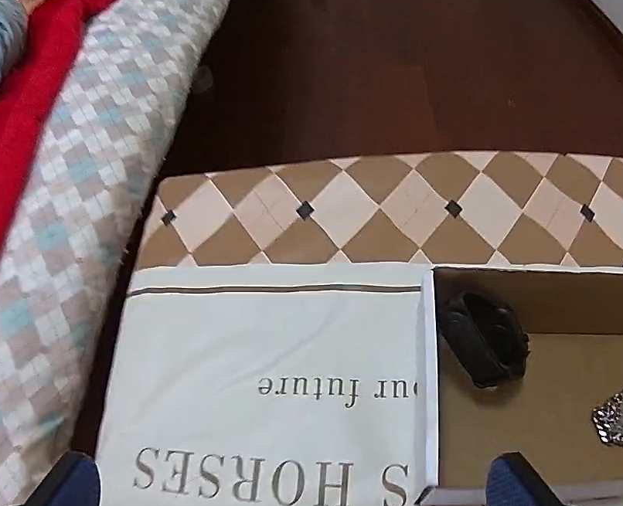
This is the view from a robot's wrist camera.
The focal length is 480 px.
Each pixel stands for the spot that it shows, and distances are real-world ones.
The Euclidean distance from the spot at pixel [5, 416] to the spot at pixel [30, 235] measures 6.9 inches.
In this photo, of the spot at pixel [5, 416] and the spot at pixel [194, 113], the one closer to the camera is the spot at pixel [5, 416].
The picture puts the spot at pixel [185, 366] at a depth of 12.5 inches.
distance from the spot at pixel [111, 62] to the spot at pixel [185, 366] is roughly 18.3 inches
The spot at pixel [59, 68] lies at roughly 21.2 inches from the camera.
